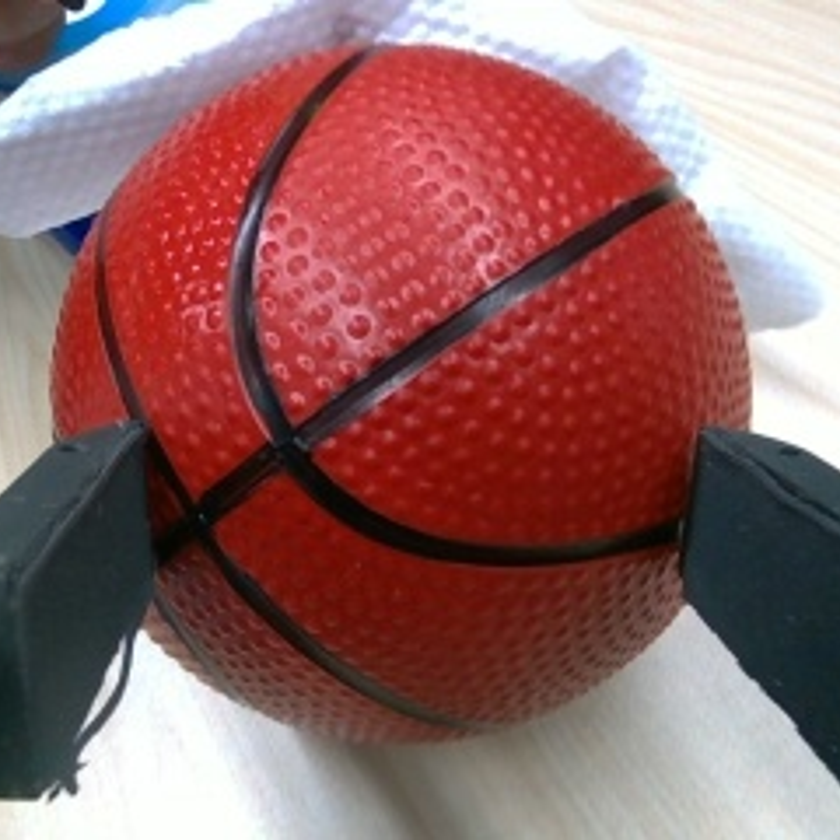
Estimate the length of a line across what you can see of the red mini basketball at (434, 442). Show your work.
Actual size ≈ 9.2 cm
Opposite edges: (267, 75), (554, 705)
Size in the image = √((554 - 267)² + (705 - 75)²) = 692 px
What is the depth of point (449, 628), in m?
0.089
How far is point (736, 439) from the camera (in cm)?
8.7
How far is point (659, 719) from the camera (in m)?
0.163
